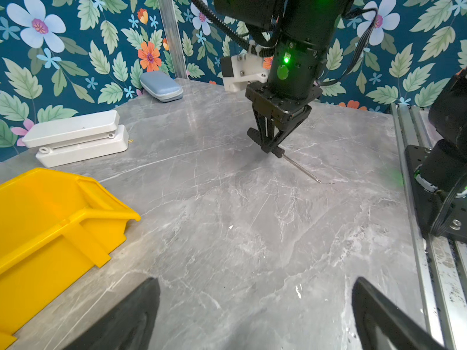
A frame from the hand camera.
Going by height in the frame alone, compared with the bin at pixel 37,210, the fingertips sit lower.
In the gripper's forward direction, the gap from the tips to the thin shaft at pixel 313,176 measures 252 millimetres.
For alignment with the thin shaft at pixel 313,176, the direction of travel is right.
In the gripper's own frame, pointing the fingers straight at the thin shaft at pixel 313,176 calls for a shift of 102 millimetres right and 72 millimetres down.
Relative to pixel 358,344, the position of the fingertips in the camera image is higher.
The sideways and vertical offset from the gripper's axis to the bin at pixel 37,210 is 289 millimetres left and 66 millimetres down.
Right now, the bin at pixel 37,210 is 333 millimetres from the gripper tips.
